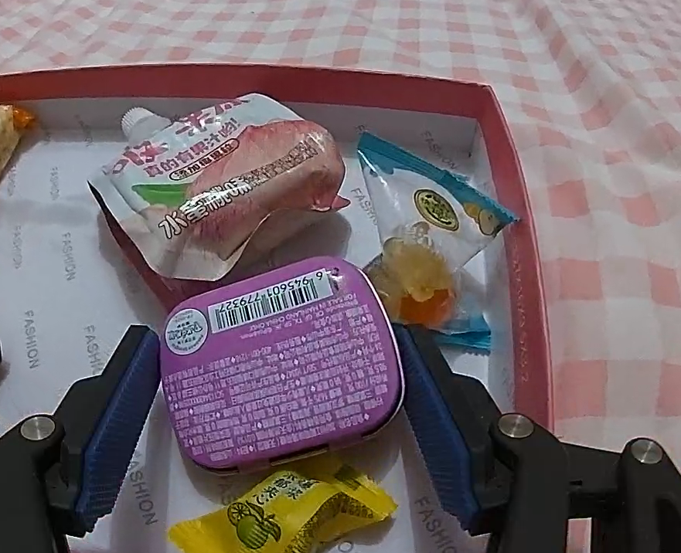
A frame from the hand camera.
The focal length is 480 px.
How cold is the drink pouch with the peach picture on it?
I can't tell its temperature from a photo.
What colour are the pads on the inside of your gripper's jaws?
Dark blue
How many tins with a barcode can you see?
One
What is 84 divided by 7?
12
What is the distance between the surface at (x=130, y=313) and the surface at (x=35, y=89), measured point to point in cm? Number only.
13.5
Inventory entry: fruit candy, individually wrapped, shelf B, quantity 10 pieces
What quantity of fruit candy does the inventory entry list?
The entry lists 10 pieces of fruit candy.
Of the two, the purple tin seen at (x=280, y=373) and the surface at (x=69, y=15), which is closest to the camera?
purple tin seen at (x=280, y=373)
